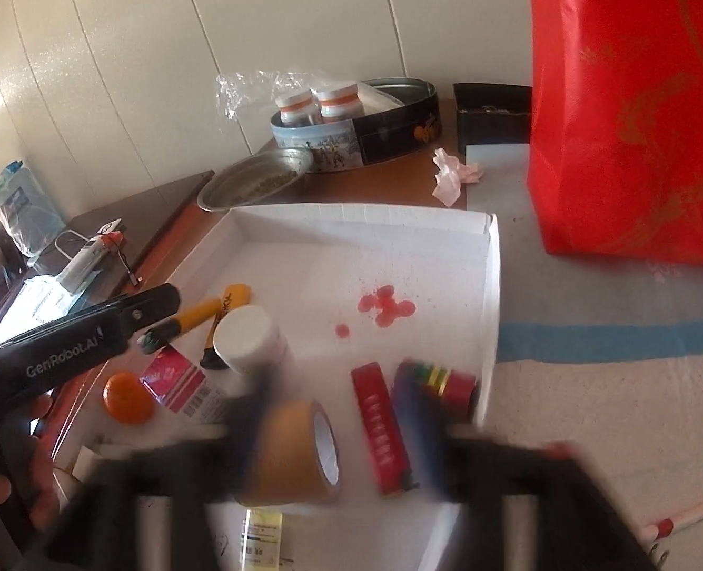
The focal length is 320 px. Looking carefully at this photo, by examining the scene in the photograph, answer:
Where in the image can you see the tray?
(491,297)

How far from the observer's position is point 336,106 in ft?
1.182

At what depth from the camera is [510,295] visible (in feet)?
0.701

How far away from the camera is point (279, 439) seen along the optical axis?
0.128 metres

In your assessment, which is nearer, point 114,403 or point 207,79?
point 114,403

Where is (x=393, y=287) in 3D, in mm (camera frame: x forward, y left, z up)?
(242, -31, -1)

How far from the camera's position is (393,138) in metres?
0.371

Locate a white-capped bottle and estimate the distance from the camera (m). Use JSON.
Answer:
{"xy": [249, 339], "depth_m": 0.158}

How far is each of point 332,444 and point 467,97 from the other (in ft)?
1.696

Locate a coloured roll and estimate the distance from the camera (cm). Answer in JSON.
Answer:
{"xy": [444, 381], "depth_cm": 15.3}

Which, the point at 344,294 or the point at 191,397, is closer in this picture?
the point at 191,397

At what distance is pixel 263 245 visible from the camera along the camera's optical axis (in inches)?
12.46

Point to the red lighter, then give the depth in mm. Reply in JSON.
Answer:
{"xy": [381, 437], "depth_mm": 154}

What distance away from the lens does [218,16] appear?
0.454 metres

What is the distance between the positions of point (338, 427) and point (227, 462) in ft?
0.352

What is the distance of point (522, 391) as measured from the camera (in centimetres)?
16.4

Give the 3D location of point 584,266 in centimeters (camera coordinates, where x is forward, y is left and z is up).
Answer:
(21.3, -18.9, 1.5)

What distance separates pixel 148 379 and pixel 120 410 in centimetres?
5.5

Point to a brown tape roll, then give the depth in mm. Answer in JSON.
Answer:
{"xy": [296, 449], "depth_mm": 124}

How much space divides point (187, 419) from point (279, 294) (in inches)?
4.94

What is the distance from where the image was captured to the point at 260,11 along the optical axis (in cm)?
44.8

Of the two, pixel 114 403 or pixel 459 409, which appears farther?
pixel 114 403

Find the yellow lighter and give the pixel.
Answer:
[228, 303]
